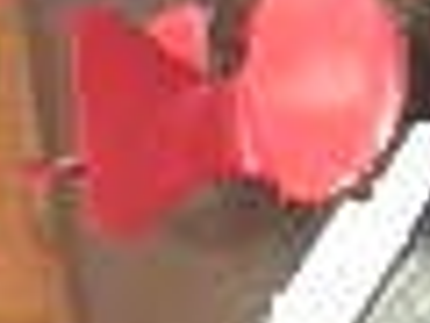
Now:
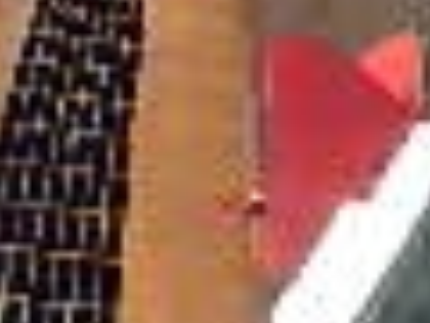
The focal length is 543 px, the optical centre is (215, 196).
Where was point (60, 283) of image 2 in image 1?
out of view
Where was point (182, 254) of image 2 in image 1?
out of view
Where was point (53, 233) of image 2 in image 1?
out of view
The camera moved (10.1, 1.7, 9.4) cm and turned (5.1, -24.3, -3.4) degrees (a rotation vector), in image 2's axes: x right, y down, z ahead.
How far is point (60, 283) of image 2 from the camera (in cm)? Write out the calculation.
In image 1: out of view, so can't triangulate
Depth by eye ≈ 285.4 cm
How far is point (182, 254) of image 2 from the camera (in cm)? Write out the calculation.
In image 1: out of view, so can't triangulate
Depth by eye ≈ 310.0 cm
